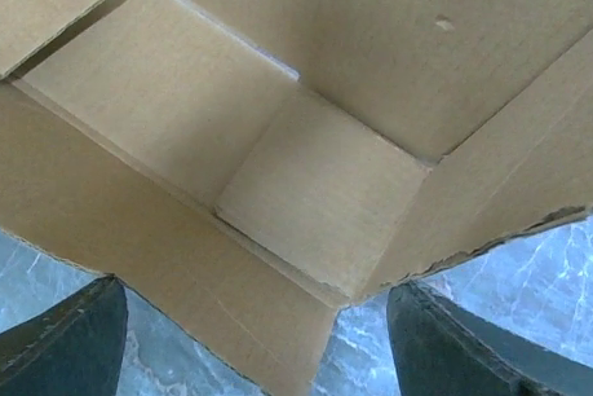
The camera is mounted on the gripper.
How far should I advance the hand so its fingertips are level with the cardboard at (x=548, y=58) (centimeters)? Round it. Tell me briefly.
Depth-wise, along the approach, the cardboard at (x=548, y=58) lies in front of the fingers by 3cm.
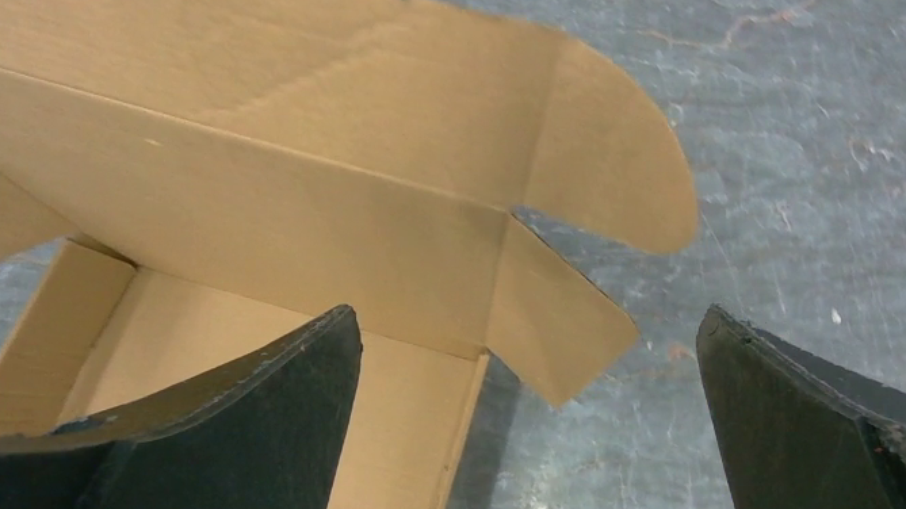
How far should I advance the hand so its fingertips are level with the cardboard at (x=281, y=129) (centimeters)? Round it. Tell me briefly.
Depth-wise, along the approach, the cardboard at (x=281, y=129) lies in front of the fingers by 6cm.
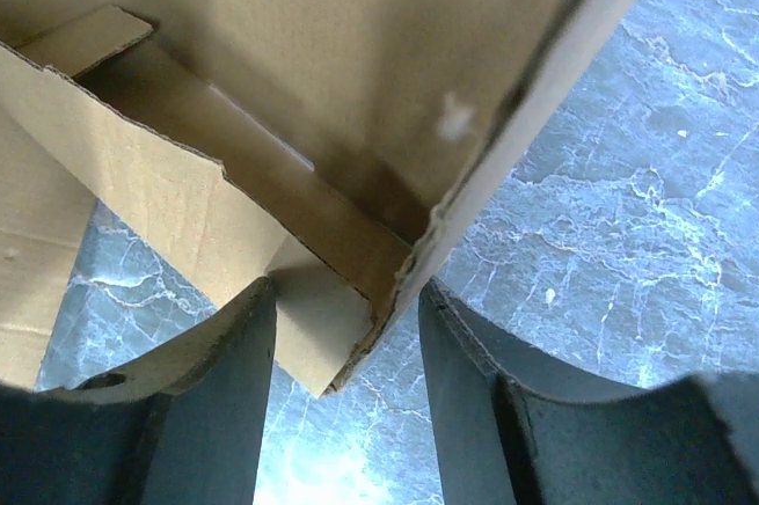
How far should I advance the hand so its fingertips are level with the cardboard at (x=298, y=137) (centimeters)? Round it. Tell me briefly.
Depth-wise, along the approach, the cardboard at (x=298, y=137) lies in front of the fingers by 6cm.
